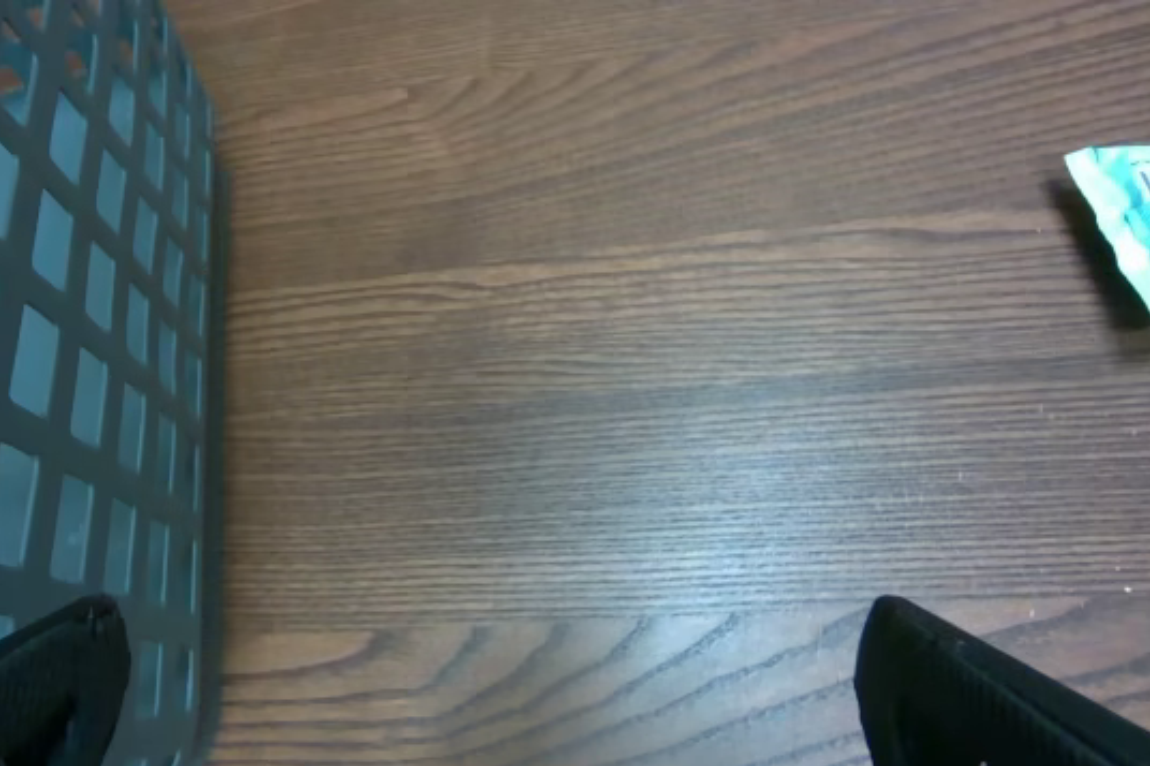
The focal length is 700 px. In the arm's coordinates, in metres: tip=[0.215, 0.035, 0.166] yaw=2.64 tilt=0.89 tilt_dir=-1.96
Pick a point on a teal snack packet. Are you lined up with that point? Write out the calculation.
Teal snack packet: pixel (1116, 172)
Going straight down, the gripper lands at: (544, 677)
Offset right in the picture ~ 0.234 m
Offset up in the picture ~ 0.183 m
Picture right, in the arm's axes = (cos(yaw), sin(yaw)) = (cos(2.64), sin(2.64)) = (-0.877, 0.481)
Picture up, in the arm's axes = (-sin(yaw), cos(yaw)) = (-0.481, -0.877)
Move = offset right * picture right + offset up * picture up = 0.234 * (-0.877, 0.481) + 0.183 * (-0.481, -0.877) = (-0.293, -0.048) m
Goal = tip + move = (0.215, 0.035) + (-0.293, -0.048) = (-0.078, -0.013) m
Length of the move = sqrt((-0.293)**2 + (-0.048)**2) = 0.297 m
Lined up (within 0.02 m)? 0.297 >= 0.02, so no
